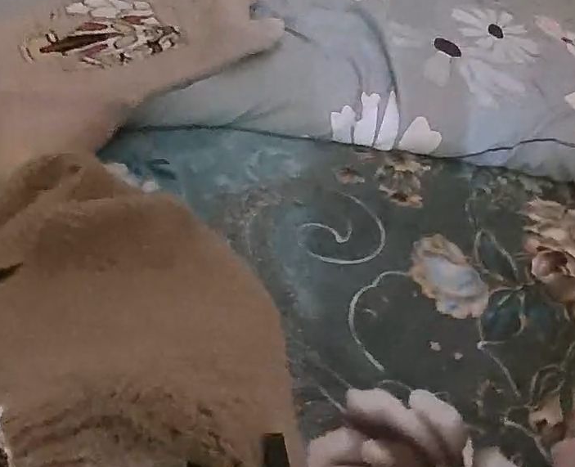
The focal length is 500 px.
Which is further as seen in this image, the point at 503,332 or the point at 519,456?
the point at 503,332

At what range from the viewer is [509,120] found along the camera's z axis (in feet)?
1.66

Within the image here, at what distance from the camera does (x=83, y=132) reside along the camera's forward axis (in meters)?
0.45

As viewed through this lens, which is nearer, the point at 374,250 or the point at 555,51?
the point at 374,250

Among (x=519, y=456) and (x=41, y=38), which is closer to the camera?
(x=519, y=456)

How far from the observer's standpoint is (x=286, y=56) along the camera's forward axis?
54.0 centimetres

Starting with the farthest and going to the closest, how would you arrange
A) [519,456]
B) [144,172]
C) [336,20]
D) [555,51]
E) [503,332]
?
[555,51] → [336,20] → [144,172] → [503,332] → [519,456]

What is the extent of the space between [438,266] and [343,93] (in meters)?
0.21

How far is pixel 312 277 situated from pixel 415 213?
13.0 cm

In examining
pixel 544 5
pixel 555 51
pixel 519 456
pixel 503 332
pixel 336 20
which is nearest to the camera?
pixel 519 456

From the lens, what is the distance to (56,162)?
371mm

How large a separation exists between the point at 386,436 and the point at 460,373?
0.08 meters

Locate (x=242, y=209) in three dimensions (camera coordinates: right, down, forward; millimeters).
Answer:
(-39, -21, 439)

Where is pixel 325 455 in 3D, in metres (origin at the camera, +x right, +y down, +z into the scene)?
(0.027, 0.140, 0.298)

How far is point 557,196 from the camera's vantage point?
50.7 centimetres

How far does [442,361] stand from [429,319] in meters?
0.04

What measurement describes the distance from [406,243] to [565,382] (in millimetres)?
181

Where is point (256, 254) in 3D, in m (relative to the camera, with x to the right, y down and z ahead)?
(-0.025, 0.017, 0.405)

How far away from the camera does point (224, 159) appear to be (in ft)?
1.58

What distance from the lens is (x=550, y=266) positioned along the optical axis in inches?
17.09

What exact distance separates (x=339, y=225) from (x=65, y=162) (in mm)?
235

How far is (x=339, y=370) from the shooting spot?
0.34 metres

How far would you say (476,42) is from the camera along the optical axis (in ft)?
2.24
